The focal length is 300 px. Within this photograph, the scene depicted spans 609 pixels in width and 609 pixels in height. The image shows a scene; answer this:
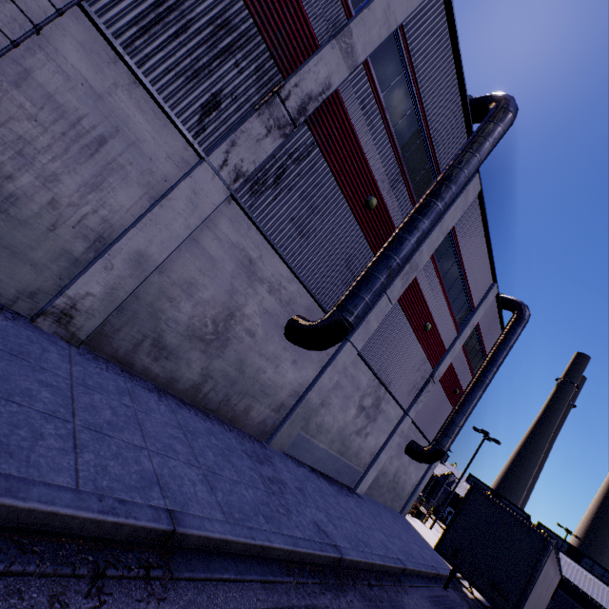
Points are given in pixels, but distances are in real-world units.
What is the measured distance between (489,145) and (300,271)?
27.0 feet

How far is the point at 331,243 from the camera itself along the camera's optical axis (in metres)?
10.2

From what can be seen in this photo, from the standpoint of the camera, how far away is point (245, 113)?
290 inches

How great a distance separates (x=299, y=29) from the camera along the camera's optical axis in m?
7.56

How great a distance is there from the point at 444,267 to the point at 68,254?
49.6 feet

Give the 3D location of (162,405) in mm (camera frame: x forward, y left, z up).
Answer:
(7098, 3316, -2362)

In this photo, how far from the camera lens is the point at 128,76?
5895 mm

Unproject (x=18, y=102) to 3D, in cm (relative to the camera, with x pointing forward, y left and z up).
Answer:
(514, 483, 342)

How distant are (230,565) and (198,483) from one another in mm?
1339

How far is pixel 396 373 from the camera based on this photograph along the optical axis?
15.4m

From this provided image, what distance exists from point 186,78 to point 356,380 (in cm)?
1176

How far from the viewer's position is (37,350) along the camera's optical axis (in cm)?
523

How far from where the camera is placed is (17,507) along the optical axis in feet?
8.93

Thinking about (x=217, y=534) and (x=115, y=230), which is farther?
(x=115, y=230)

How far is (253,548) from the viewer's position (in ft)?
16.2

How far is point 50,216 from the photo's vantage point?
19.1 ft

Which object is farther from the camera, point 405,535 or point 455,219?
point 405,535

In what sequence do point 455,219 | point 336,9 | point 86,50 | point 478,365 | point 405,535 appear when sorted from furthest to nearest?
point 478,365
point 405,535
point 455,219
point 336,9
point 86,50

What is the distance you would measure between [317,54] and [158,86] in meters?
4.16

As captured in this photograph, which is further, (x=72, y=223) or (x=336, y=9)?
(x=336, y=9)

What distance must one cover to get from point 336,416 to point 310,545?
718cm

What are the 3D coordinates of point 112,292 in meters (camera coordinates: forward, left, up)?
(6.62, 4.17, 0.26)

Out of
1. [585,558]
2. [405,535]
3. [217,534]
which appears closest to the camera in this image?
[217,534]
